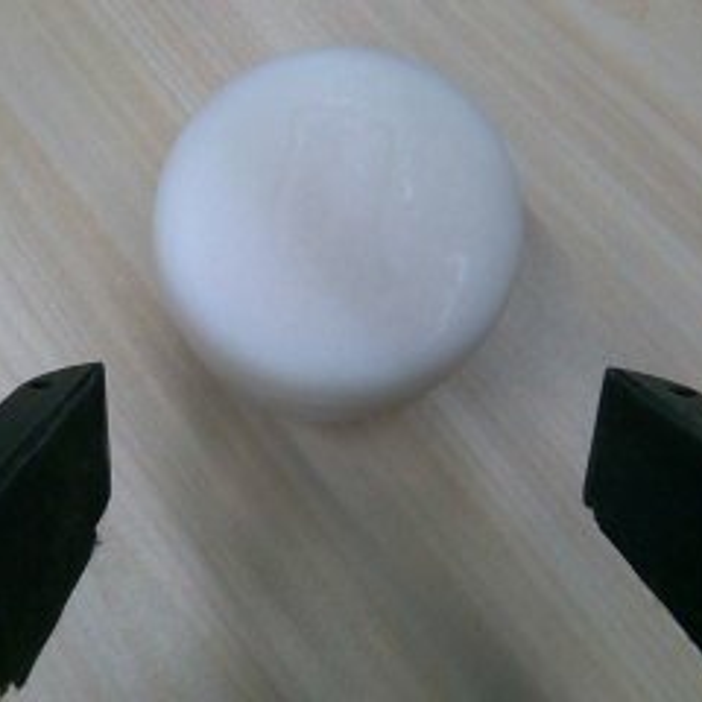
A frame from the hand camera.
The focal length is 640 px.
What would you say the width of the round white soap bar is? Approximately 62 mm
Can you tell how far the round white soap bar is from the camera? Approximately 102 mm
